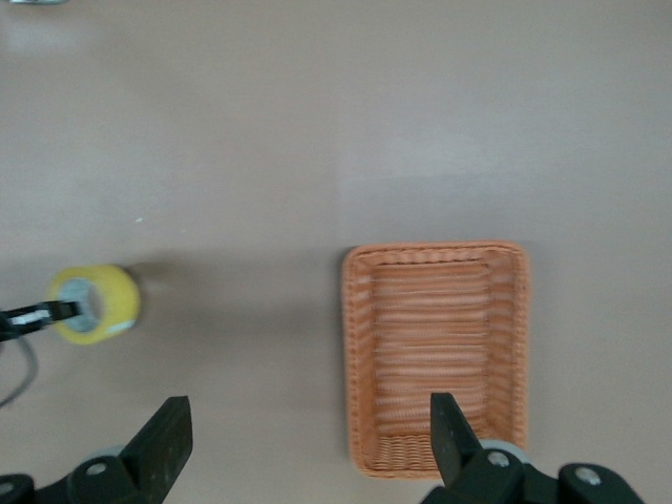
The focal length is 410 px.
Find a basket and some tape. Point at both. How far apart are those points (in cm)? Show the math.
Basket: at (435, 312), depth ≈ 60.4 cm
Tape: at (103, 291), depth ≈ 56.3 cm
Difference across the image ≈ 47.3 cm
Depth difference = 60.4 - 56.3 = 4.1 cm
Distance = √(difference across the image² + depth difference²) = √(47.3² + 4.1²) = 47.5 cm
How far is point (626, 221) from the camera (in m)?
0.568
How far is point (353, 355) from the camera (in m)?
0.572
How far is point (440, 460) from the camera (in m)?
0.134
